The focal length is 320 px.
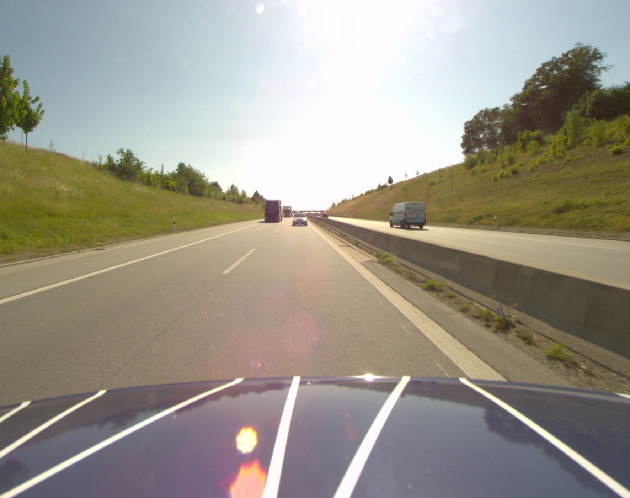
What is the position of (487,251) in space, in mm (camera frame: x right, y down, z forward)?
(6885, 27, 13577)

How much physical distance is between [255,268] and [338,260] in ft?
9.53

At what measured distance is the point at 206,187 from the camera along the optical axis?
67.1 m

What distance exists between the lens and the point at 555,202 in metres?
28.7

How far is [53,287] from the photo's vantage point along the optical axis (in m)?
7.75

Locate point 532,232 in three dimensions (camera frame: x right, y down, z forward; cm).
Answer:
(1531, -132, 2397)

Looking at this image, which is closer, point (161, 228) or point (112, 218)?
point (112, 218)

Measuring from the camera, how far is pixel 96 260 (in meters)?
12.0

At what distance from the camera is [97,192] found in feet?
83.9

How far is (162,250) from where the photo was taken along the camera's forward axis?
15.0m

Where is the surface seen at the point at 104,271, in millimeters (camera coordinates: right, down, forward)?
(-6467, 674, 9644)

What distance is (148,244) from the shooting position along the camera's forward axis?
58.6ft

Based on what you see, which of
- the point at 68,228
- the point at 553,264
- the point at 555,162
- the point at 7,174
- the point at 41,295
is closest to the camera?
the point at 41,295

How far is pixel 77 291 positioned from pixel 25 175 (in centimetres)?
1933

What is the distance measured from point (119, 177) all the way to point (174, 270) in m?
36.4

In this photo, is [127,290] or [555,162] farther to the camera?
[555,162]

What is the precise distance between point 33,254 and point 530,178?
47875mm

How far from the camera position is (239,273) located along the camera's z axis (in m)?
9.10

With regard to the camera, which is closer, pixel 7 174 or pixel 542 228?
pixel 7 174

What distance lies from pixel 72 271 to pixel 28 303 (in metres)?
3.99

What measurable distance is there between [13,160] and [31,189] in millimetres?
8585

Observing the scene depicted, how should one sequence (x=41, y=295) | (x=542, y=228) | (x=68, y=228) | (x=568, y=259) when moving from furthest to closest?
(x=542, y=228)
(x=68, y=228)
(x=568, y=259)
(x=41, y=295)

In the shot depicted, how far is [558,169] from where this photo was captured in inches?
1534
